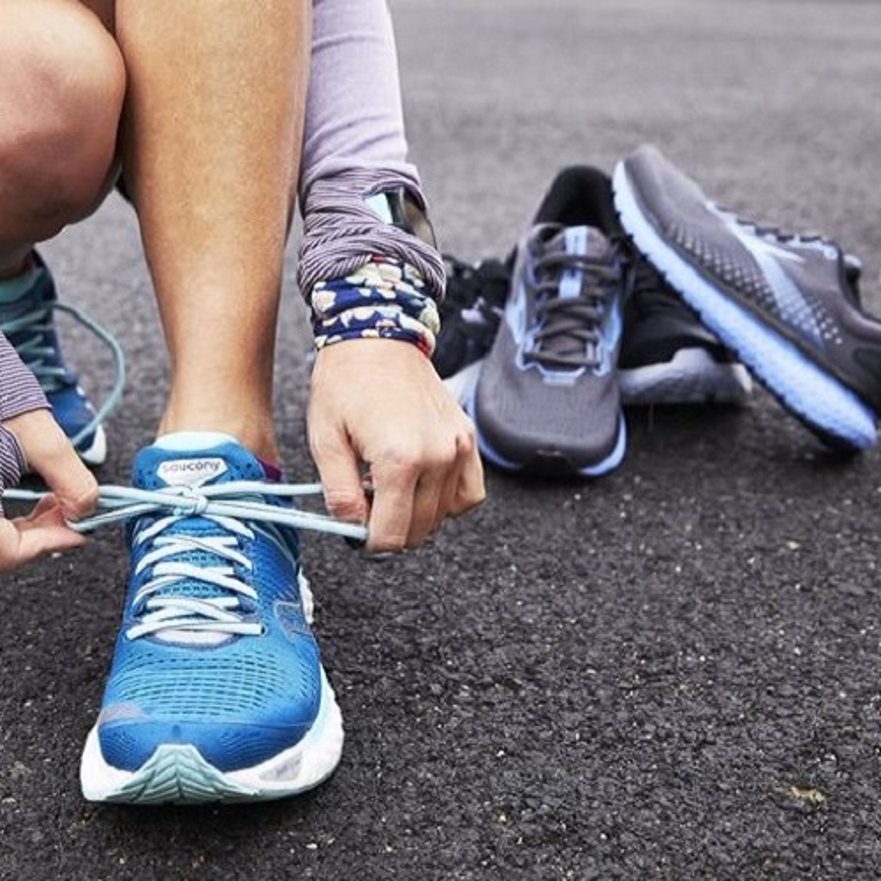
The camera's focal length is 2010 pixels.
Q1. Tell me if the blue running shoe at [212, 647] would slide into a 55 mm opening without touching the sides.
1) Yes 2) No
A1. 2)

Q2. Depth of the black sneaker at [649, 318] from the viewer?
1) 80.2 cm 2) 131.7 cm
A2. 2)

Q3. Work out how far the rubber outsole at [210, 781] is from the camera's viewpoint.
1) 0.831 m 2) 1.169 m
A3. 1)

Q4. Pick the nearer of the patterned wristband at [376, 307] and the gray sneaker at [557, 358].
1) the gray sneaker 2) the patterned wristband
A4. 2)

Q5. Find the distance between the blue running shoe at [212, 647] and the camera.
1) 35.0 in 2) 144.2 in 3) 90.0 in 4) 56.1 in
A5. 1)

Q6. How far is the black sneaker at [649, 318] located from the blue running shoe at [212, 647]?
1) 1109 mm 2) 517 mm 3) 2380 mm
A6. 2)

